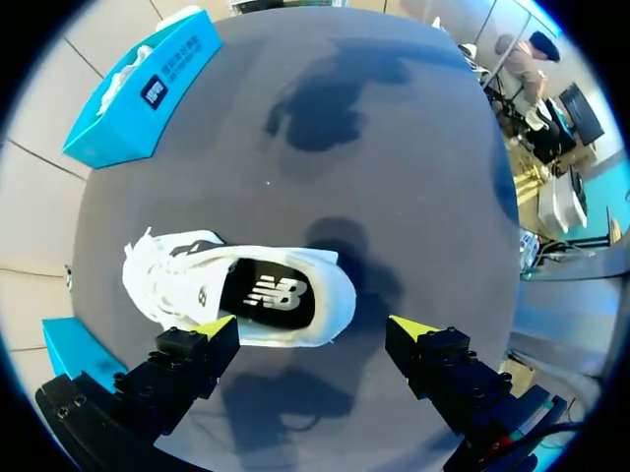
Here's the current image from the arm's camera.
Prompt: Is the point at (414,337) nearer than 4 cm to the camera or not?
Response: no

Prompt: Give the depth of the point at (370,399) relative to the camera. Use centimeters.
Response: The depth is 19.9 cm.

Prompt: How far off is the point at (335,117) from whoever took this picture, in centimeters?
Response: Approximately 25.3 cm.

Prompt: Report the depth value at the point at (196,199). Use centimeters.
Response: Roughly 24.8 cm.

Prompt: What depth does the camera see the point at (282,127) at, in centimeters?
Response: The depth is 25.5 cm.

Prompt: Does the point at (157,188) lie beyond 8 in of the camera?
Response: yes

